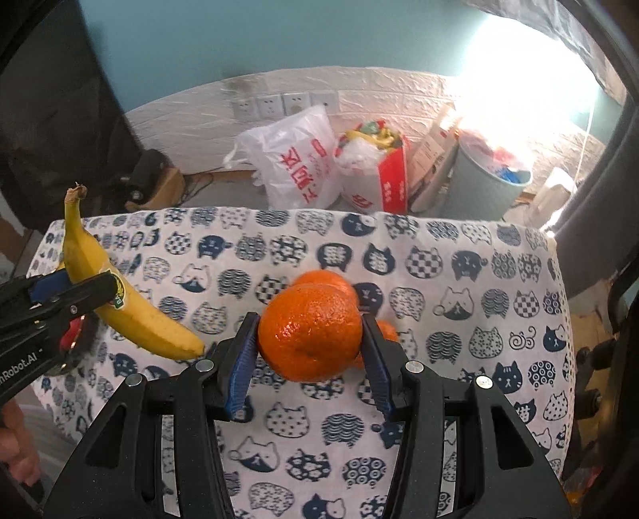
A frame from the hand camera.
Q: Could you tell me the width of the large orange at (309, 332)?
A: 4.3 centimeters
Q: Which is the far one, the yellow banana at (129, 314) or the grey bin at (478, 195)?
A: the grey bin
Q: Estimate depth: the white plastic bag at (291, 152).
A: 63.1 centimeters
